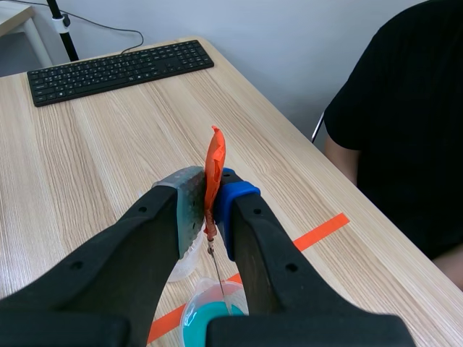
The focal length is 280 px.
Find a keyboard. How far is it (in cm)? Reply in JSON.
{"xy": [60, 83], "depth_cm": 62.7}
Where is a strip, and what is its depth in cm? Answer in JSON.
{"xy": [169, 321], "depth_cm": 36.9}
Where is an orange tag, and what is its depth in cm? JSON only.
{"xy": [215, 152], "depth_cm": 11.1}
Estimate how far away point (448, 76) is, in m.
0.41
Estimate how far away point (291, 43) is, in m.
0.80
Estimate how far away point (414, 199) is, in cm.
54.6
